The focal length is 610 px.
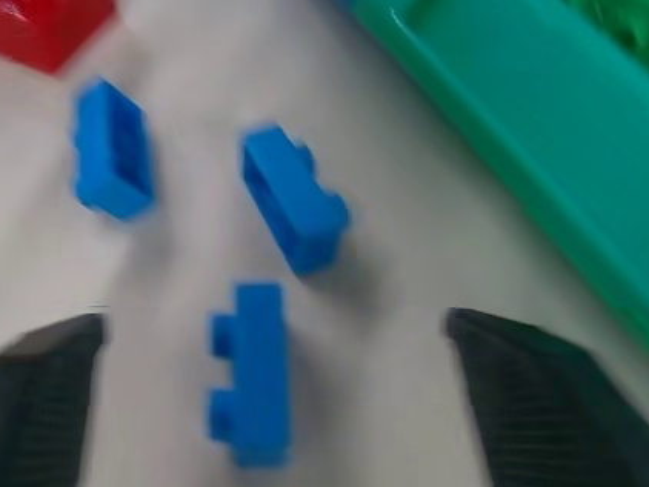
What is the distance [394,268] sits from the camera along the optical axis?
0.441 ft

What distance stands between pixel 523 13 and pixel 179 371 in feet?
0.306

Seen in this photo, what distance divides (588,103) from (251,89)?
0.084 meters

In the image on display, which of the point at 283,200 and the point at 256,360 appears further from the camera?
the point at 283,200

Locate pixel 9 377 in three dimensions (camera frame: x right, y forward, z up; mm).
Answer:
(-37, 67, -16)

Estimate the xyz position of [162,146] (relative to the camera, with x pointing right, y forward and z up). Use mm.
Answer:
(-40, 149, 24)

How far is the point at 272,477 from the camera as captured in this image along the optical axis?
0.352 feet

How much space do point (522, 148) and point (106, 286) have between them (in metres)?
0.087

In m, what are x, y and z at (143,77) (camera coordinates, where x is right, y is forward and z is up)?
(-0.049, 0.162, 0.045)

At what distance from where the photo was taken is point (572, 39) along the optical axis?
0.114 meters

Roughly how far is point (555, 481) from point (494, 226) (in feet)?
0.256

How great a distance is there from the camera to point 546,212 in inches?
4.58

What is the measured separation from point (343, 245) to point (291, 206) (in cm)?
1.8

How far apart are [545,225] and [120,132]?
0.091 metres

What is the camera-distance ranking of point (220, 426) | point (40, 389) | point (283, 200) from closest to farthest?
point (40, 389), point (220, 426), point (283, 200)

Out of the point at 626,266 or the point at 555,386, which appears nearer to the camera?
the point at 555,386

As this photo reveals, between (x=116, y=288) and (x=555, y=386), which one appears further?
(x=116, y=288)

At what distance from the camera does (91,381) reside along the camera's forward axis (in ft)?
0.285

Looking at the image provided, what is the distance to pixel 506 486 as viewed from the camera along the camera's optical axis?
3.19 inches

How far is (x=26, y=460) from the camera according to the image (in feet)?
0.201

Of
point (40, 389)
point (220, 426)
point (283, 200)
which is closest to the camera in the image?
point (40, 389)

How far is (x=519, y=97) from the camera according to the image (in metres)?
0.119

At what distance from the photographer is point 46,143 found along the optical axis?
0.146m
